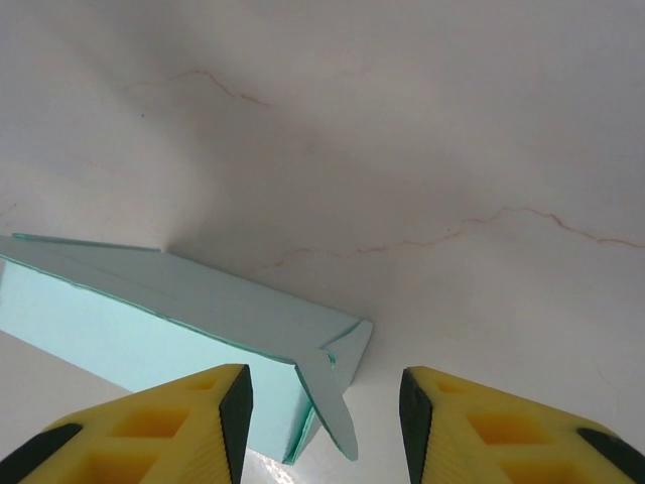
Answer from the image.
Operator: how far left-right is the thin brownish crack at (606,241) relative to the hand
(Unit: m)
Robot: 0.15 metres to the right.
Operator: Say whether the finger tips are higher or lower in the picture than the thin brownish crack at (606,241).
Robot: Lower.
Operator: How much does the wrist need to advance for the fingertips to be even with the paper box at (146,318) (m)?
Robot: 0.05 metres.
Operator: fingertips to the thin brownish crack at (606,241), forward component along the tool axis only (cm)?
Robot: 11 centimetres.
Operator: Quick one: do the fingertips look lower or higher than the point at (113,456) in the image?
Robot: Higher.
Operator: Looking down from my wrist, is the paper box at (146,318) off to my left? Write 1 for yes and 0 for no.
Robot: 1
